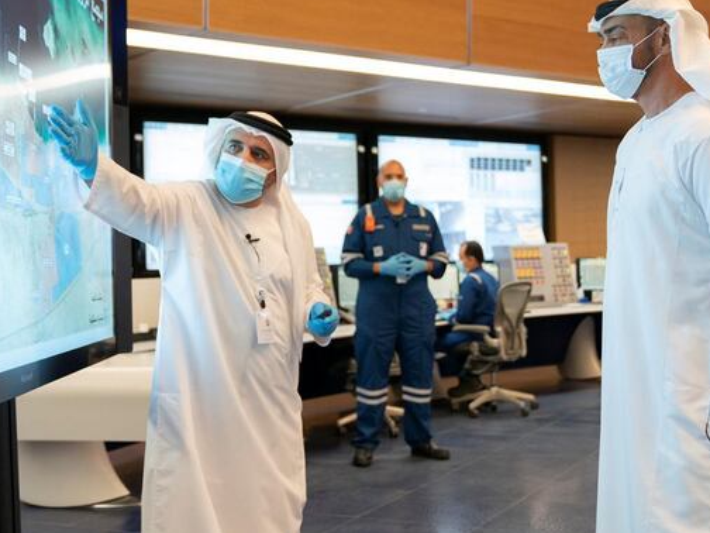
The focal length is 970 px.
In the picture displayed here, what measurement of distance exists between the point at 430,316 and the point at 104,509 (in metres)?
2.03

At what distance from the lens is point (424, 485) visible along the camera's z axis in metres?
4.93

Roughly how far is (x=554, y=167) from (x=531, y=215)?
51 cm

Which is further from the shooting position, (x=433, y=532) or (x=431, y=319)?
(x=431, y=319)

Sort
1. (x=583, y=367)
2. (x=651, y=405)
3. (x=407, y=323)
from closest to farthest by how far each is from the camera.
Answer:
(x=651, y=405), (x=407, y=323), (x=583, y=367)

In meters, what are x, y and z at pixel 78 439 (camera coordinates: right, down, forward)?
(-1.24, 0.77, 4.38)

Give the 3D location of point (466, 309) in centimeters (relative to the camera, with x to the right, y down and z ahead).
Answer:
(80, 31, 699)

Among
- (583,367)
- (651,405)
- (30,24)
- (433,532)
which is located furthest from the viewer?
(583,367)

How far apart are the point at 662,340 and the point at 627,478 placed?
333mm

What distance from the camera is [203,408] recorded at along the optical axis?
8.73 feet

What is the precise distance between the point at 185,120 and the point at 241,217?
4.08 meters

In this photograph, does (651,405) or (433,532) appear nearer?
(651,405)

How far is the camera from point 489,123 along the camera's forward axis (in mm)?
8030

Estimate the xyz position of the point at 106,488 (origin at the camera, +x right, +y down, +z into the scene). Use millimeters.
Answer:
(-1174, 1045, 4619)

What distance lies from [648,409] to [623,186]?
1.75 ft

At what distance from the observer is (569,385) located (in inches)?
327

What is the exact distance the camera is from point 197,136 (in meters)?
6.77

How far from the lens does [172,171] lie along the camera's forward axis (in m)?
6.66

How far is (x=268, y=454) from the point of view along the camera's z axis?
8.93 ft

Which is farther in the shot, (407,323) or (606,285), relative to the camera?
(407,323)

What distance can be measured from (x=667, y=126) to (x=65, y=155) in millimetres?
1348

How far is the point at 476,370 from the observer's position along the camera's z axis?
277 inches

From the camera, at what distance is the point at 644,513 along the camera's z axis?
2.19 metres
